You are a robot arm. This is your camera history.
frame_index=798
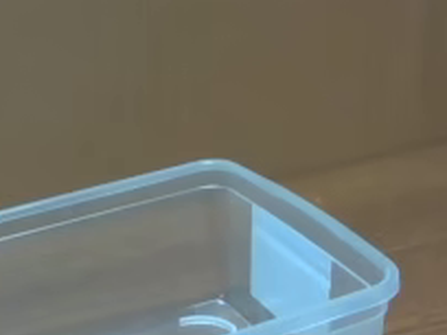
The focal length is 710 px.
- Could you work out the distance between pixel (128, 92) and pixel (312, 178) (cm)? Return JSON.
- {"value_cm": 18.9}
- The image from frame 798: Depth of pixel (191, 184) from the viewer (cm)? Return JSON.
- {"value_cm": 44.8}
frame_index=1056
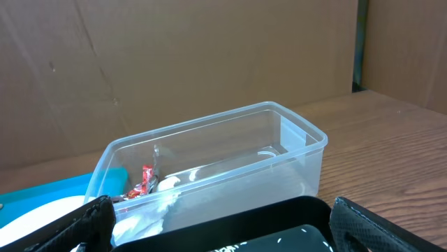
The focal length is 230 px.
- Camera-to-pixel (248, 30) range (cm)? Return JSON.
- {"value_cm": 55.4}
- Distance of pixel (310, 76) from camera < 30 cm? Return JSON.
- {"value": false}
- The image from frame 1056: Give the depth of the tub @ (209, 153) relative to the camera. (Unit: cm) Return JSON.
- {"value_cm": 45.6}
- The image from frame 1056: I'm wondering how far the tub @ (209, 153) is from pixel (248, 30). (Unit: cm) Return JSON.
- {"value_cm": 31.9}
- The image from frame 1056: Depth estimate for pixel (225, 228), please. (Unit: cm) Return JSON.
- {"value_cm": 27.6}
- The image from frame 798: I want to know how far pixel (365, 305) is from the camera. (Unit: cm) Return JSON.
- {"value_cm": 30.0}
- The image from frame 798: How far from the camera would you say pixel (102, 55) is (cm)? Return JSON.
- {"value_cm": 58.9}
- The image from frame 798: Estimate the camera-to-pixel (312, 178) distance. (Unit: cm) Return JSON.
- {"value_cm": 67.9}
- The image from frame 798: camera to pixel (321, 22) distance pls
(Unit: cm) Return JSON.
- {"value_cm": 65.4}
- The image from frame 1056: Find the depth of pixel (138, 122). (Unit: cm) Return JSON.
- {"value_cm": 60.0}
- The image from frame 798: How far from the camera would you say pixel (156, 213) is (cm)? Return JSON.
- {"value_cm": 44.5}
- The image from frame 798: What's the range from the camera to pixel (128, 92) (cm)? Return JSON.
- {"value_cm": 60.7}
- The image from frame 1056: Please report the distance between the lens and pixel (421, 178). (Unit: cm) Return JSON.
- {"value_cm": 33.4}
